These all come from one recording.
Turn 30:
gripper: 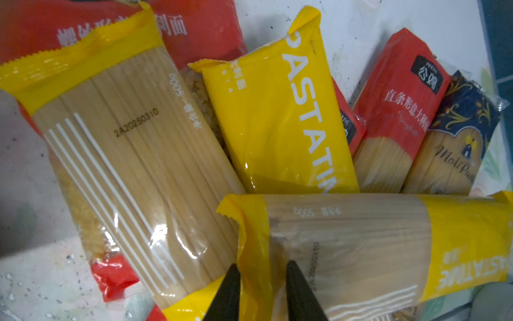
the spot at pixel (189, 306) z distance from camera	9.9 cm
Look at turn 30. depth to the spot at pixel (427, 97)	18.0 cm
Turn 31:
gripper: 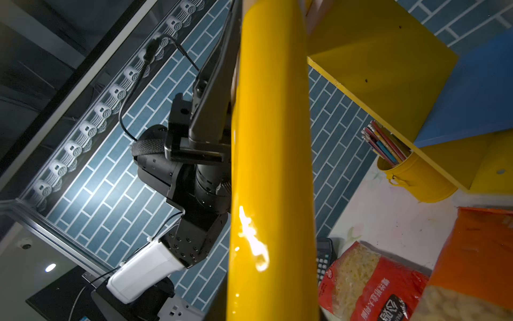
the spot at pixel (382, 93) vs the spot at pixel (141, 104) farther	the spot at pixel (141, 104)
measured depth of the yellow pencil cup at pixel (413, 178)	36.7 cm
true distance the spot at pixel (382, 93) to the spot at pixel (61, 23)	298.0 cm
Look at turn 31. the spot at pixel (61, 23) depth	185.3 cm
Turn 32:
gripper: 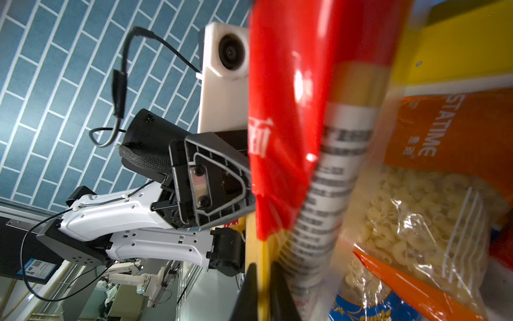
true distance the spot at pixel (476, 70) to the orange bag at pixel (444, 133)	14.6 cm
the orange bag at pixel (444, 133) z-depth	20.9 cm
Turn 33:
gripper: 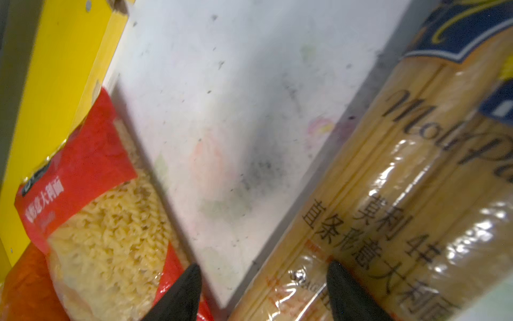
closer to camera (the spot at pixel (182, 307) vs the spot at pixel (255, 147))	the spot at pixel (182, 307)
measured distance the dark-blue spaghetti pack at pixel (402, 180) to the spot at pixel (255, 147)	8.5 cm
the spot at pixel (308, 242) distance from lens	8.9 cm
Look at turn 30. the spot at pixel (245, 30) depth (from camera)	18.2 cm
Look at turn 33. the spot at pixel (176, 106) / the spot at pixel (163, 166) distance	5.3 cm
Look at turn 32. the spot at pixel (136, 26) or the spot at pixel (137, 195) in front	the spot at pixel (137, 195)
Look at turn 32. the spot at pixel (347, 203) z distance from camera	7.4 cm
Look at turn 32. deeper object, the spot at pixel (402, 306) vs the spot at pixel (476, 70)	the spot at pixel (476, 70)
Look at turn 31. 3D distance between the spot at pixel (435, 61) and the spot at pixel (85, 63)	229.1 cm
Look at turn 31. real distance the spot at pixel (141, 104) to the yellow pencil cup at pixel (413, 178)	81.7 cm
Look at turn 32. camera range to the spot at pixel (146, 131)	17.9 cm
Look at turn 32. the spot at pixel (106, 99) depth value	51.7 cm
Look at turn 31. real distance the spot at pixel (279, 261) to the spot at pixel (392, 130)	36.7 cm
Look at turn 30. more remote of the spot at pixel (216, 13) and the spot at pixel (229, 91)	the spot at pixel (216, 13)
